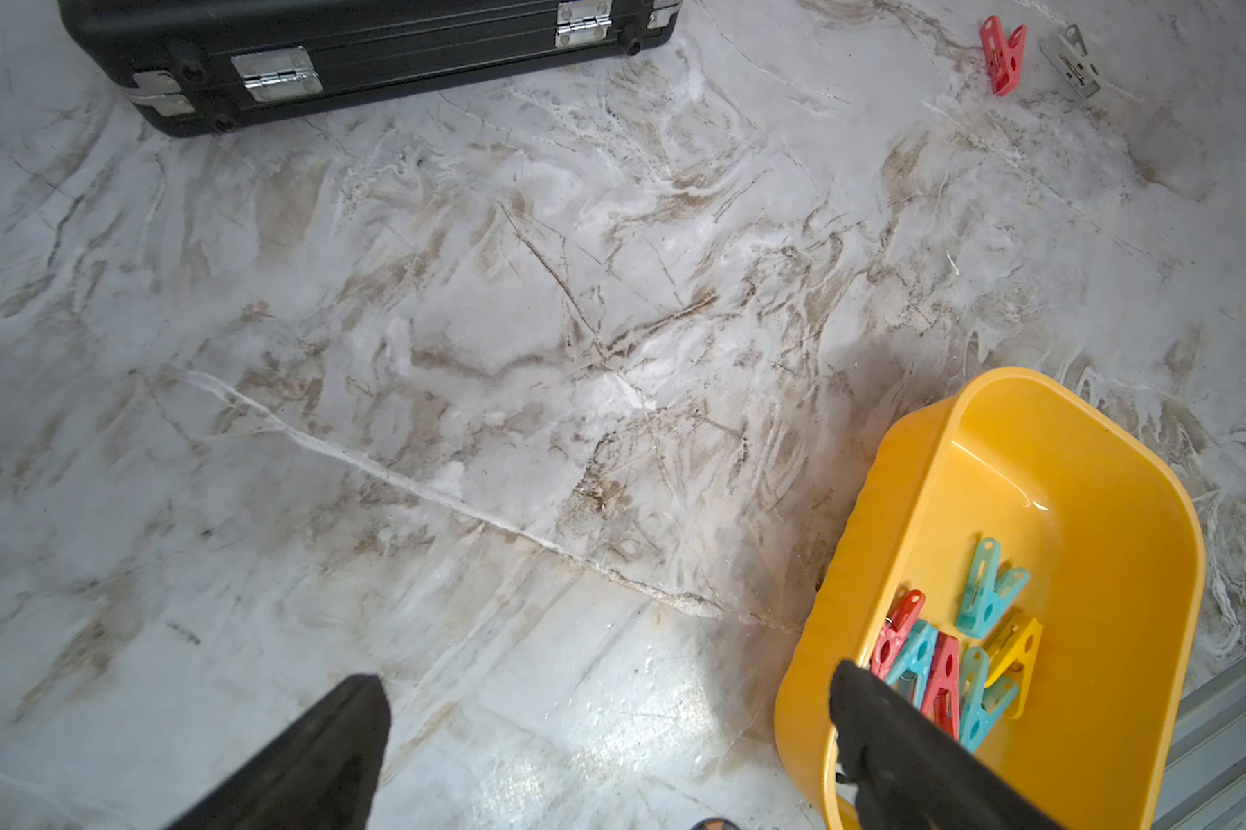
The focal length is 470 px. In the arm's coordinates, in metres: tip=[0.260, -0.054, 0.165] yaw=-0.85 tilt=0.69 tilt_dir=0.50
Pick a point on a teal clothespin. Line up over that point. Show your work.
Teal clothespin: at (988, 595)
Spot straight below the gripper: (558, 594)
Gap right in the picture ≈ 0.255 m
Gap up in the picture ≈ -0.005 m
Picture right, in the arm's axes = (cos(yaw), sin(yaw)) = (cos(-0.85), sin(-0.85)) = (0.660, -0.751)
Picture up, in the arm's axes = (-sin(yaw), cos(yaw)) = (0.751, 0.660)
Move = gap right · picture right + gap up · picture up = 0.255 · (0.660, -0.751) + (-0.005) · (0.751, 0.660) = (0.165, -0.195) m
Goal = tip + move = (0.260, -0.054) + (0.165, -0.195) = (0.425, -0.249) m
Distance to move = √(0.165² + (-0.195)²) = 0.255 m
Lined up to begin with (within 0.02 m)? 0.255 ≥ 0.02, so no
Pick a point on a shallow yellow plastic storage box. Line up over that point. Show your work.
Shallow yellow plastic storage box: at (1007, 462)
Spot straight below the gripper: (558, 594)
Gap right in the picture ≈ 0.285 m
Gap up in the picture ≈ 0.071 m
Picture right, in the arm's axes = (cos(yaw), sin(yaw)) = (cos(-0.85), sin(-0.85)) = (0.660, -0.751)
Picture up, in the arm's axes = (-sin(yaw), cos(yaw)) = (0.751, 0.660)
Move = gap right · picture right + gap up · picture up = 0.285 · (0.660, -0.751) + 0.071 · (0.751, 0.660) = (0.241, -0.167) m
Goal = tip + move = (0.260, -0.054) + (0.241, -0.167) = (0.501, -0.221) m
Distance to move = √(0.241² + (-0.167)²) = 0.293 m
Lined up to begin with (within 0.02 m)? 0.293 ≥ 0.02, so no
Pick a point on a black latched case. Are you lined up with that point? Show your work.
Black latched case: at (213, 64)
Spot straight below the gripper: (558, 594)
Gap right in the picture ≈ -0.162 m
Gap up in the picture ≈ 0.222 m
Picture right, in the arm's axes = (cos(yaw), sin(yaw)) = (cos(-0.85), sin(-0.85)) = (0.660, -0.751)
Picture up, in the arm's axes = (-sin(yaw), cos(yaw)) = (0.751, 0.660)
Move = gap right · picture right + gap up · picture up = -0.162 · (0.660, -0.751) + 0.222 · (0.751, 0.660) = (0.060, 0.268) m
Goal = tip + move = (0.260, -0.054) + (0.060, 0.268) = (0.320, 0.214) m
Distance to move = √(0.060² + 0.268²) = 0.275 m
Lined up (within 0.02 m)? 0.275 ≥ 0.02, so no
